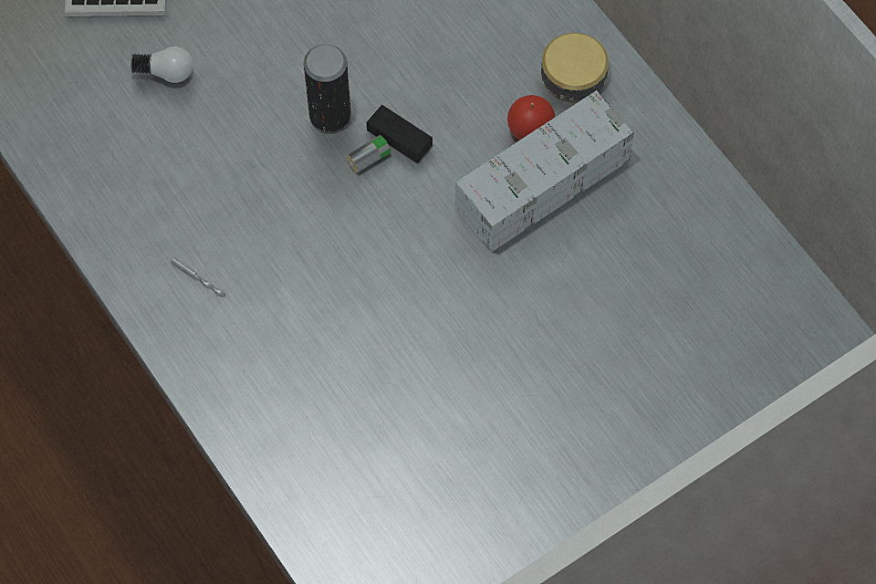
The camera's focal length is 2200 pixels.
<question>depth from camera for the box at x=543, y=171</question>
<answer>Its depth is about 268 cm.</answer>
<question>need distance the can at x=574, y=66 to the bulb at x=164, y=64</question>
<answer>Around 52 cm.</answer>
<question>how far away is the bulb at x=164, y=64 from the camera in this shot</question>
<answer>The camera is 279 cm from the bulb at x=164, y=64.</answer>
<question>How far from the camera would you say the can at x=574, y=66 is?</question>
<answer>Maybe 279 cm.</answer>
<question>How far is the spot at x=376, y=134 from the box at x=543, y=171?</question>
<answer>Around 23 cm, point to point.</answer>
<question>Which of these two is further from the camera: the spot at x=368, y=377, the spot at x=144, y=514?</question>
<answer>The spot at x=144, y=514 sits farther back.</answer>
